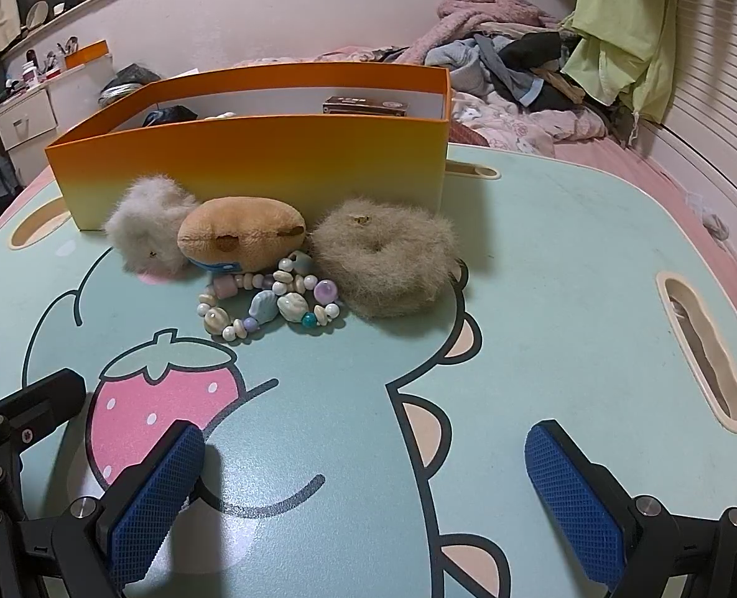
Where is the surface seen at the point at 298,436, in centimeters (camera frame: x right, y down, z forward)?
(-2.3, 4.4, 11.7)

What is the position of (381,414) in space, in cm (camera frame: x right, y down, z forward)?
(0.5, 3.8, 12.3)

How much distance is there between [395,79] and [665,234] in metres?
0.22

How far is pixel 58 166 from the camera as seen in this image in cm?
17.3

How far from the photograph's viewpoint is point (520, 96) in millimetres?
759

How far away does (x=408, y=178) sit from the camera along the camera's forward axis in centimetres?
15.9

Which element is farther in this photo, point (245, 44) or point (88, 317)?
point (245, 44)

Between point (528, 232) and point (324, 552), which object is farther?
point (528, 232)

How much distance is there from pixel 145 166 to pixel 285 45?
47.11 inches

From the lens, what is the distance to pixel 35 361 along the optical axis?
0.13 meters

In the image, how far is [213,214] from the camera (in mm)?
146

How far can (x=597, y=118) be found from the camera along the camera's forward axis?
2.361 ft

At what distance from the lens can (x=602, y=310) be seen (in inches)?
6.35

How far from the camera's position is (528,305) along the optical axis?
0.536 ft

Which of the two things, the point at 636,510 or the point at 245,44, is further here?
the point at 245,44

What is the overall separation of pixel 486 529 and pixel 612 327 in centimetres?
11.5

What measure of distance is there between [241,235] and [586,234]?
195mm

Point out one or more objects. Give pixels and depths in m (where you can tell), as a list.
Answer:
- brown fluffy scrunchie (384, 263): 0.146 m
- bead bracelet (272, 307)
